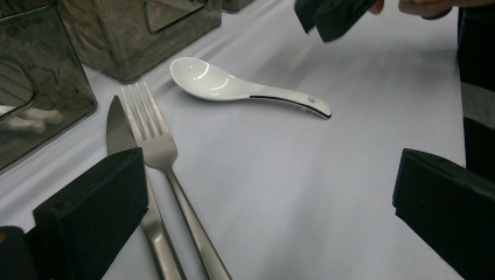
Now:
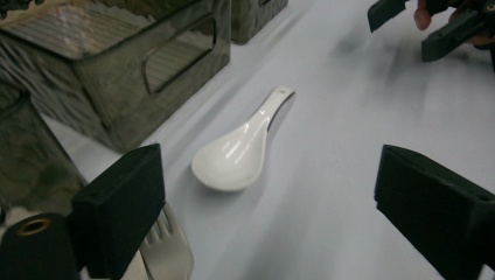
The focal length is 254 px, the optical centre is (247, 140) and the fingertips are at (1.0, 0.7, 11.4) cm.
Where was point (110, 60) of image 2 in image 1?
out of view
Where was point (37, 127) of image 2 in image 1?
[63, 35]
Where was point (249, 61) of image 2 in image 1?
[237, 26]
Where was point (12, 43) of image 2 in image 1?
out of view
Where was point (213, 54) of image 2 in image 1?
[205, 14]
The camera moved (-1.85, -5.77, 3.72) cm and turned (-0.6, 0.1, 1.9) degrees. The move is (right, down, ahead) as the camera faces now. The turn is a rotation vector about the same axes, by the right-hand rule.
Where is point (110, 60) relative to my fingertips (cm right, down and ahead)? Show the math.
In image 1: out of view, so can't triangulate
Depth ≈ 13.6 cm
Right of the camera = (x − centre x) × depth ÷ focal length = (110 − 247) × 13.6 ÷ 254 = -7.3 cm
Down from the camera = (y − centre y) × depth ÷ focal length = (60 − 140) × 13.6 ÷ 254 = -4.3 cm
Offset = (right, down, depth) − fingertips = (-7.3, -4.3, 13.6) − (1.0, 0.7, 11.4) = (-8.3, -5.0, 2.2) cm
Would the fingertips close on that exact spot? no
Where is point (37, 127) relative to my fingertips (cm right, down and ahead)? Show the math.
In image 1: (63, 35)
Lens distortion: small
With the camera's turn undone = (63, 35) rotated by (0.6, -0.1, -1.9) degrees = (58, 38)
Shift in y = 38 − 127 = -89 px
Pixels from centre = 38 − 140 = -102 px
Depth = (focal length × move down − pixels from centre × move ahead) ÷ shift = (254 × (-5.77) − (-102) × 3.72) ÷ (-89) = (-1465.58 − (-379.44)) ÷ (-89) = -1086.14 ÷ (-89) = 12.2 cm
Right of the camera = (x − centre x) × depth ÷ focal length = (37 − 247) × 12.2 ÷ 254 = -10.1 cm
Down from the camera = (y − centre y) × depth ÷ focal length = (127 − 140) × 12.2 ÷ 254 = -0.6 cm
Offset = (right, down, depth) − fingertips = (-10.1, -0.6, 12.2) − (1.0, 0.7, 11.4) = (-11.1, -1.3, 0.8) cm
Would the fingertips close on that exact spot? no
